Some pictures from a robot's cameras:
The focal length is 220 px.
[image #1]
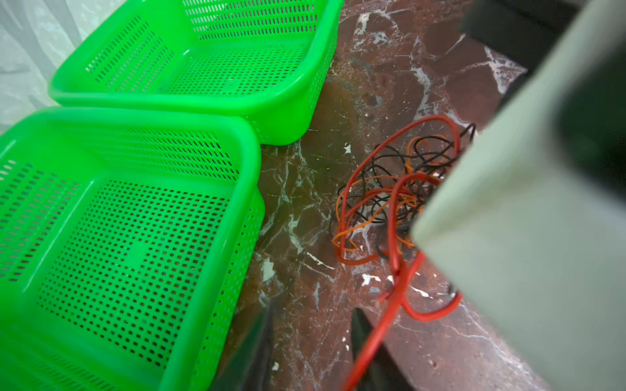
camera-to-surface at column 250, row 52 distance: 0.381 m
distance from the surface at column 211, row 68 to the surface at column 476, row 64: 0.400 m
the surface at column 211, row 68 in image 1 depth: 0.385 m
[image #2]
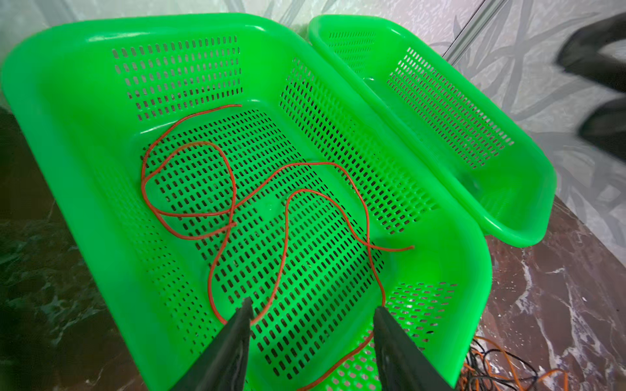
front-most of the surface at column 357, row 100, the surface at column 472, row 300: The surface at column 472, row 300
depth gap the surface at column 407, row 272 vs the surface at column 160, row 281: 0.109 m
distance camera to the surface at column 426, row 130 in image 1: 0.248 m
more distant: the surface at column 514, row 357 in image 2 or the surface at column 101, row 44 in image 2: The surface at column 514, row 357 in image 2
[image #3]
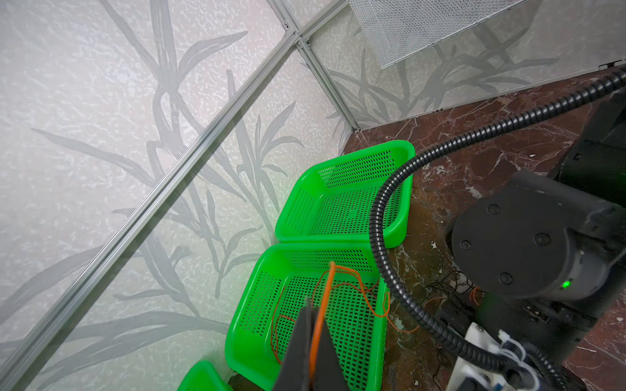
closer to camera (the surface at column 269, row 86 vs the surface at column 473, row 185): The surface at column 473, row 185
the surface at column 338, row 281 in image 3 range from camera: 0.520 m
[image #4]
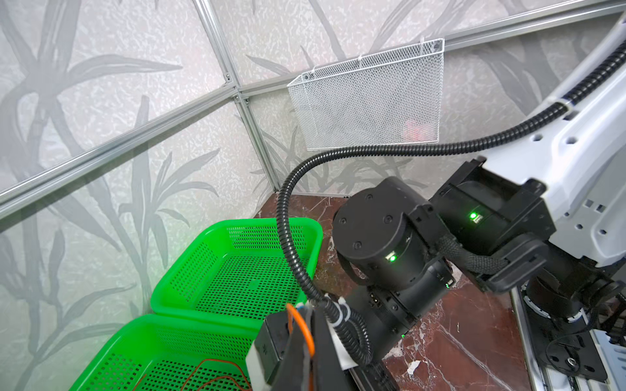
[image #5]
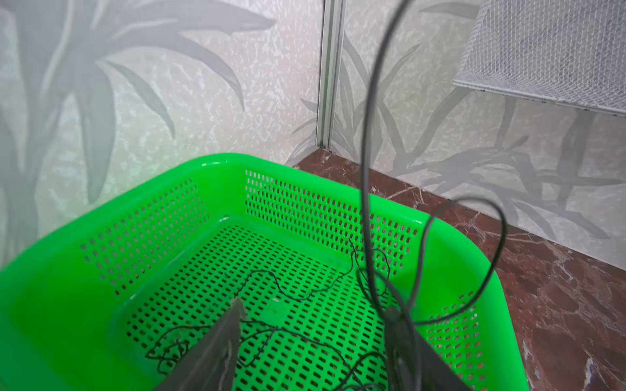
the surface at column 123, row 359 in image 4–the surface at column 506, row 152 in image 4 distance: 0.704 m
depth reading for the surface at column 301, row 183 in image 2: 0.288 m
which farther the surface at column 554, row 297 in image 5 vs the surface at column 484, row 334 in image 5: The surface at column 554, row 297 in image 5
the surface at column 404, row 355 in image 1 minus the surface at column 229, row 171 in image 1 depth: -0.076 m
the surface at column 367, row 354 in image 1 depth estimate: 0.068 m
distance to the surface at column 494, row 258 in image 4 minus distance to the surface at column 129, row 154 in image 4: -0.334 m
